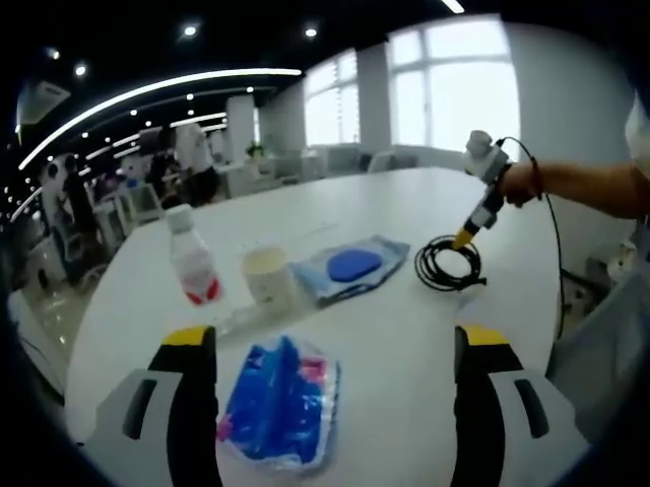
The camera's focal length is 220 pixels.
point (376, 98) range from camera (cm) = 259.7
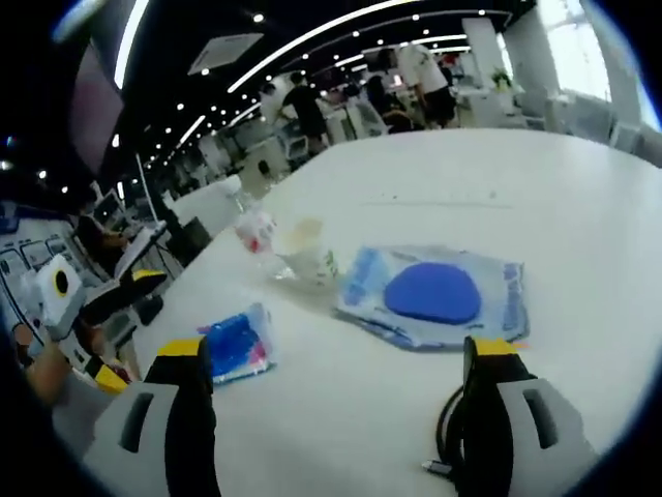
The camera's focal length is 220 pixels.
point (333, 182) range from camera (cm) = 60.4
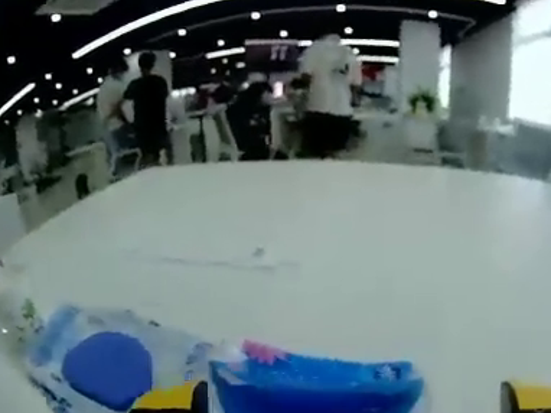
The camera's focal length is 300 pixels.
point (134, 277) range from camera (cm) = 37.9
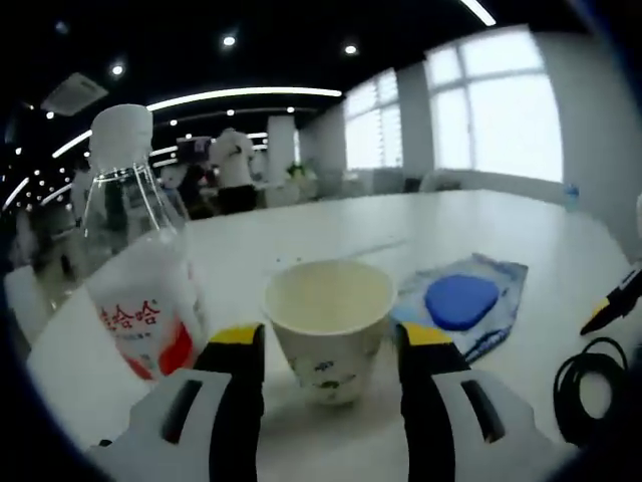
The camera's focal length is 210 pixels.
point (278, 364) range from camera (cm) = 14.1
